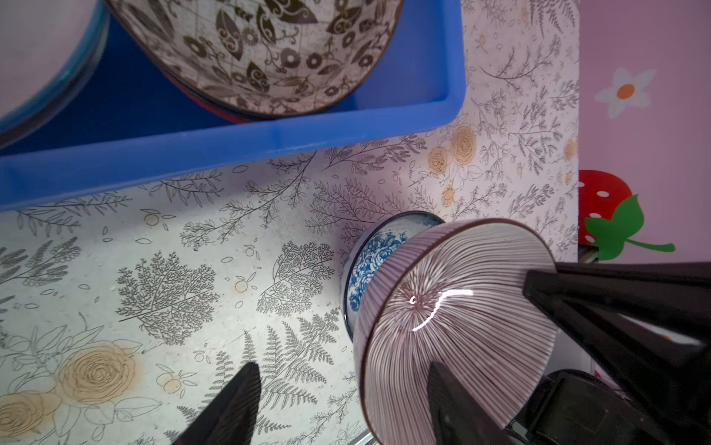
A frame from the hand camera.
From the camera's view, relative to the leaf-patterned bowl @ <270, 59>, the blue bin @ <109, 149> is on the left.
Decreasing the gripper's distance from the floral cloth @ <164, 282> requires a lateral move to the left.
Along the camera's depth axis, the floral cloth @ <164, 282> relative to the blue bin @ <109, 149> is farther.
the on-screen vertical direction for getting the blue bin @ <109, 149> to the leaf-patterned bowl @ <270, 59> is up
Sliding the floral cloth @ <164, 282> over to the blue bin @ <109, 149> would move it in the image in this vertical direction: up.
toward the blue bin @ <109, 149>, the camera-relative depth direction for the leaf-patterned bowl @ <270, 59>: closer
